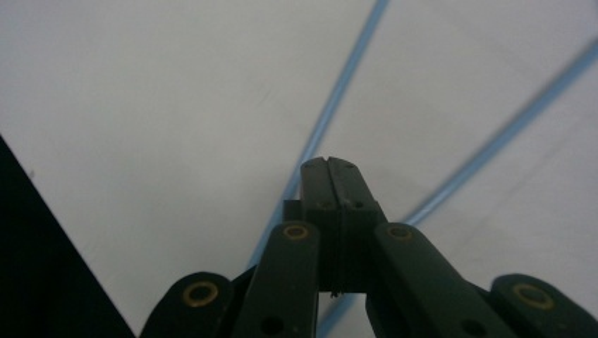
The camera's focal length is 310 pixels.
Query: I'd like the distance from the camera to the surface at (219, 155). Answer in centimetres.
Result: around 13.8 centimeters
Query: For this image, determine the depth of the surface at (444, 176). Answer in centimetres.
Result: around 12.8 centimeters
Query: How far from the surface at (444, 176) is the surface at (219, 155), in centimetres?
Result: around 9.8 centimeters
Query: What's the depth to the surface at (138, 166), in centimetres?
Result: around 14.0 centimeters
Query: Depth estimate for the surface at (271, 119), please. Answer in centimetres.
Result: around 14.0 centimeters
